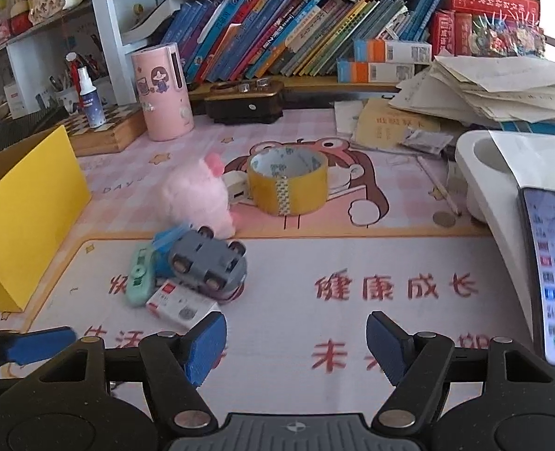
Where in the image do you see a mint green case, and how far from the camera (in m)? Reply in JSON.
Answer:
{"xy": [140, 277], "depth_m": 0.291}

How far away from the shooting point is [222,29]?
2.045 ft

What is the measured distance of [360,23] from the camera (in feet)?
1.875

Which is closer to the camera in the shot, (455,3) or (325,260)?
(325,260)

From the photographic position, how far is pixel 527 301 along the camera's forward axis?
0.603 feet

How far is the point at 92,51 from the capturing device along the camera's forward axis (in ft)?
2.698

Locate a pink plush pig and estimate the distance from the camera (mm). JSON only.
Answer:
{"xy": [200, 201], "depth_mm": 300}

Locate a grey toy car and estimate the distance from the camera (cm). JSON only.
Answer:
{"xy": [209, 263], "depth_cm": 25.9}

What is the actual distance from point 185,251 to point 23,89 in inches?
36.30

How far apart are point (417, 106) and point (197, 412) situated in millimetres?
555

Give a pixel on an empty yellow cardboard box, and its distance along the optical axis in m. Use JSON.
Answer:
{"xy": [3, 229], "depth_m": 0.271}

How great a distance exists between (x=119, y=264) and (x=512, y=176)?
389mm

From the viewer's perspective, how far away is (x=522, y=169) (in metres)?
0.256

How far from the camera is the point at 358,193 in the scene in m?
0.381

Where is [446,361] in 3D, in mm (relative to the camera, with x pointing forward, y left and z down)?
(72, -40, 33)

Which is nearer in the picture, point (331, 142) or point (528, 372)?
point (528, 372)

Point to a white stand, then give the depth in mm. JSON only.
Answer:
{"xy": [488, 168], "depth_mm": 274}

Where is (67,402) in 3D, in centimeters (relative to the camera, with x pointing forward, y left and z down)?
(5.4, 4.3, 3.5)

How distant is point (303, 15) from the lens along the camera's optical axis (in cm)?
58.2

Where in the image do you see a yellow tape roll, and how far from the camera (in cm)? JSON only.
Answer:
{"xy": [288, 182], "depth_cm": 33.6}

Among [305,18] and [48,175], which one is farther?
[305,18]

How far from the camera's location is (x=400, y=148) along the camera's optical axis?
0.452m

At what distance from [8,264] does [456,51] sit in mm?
790
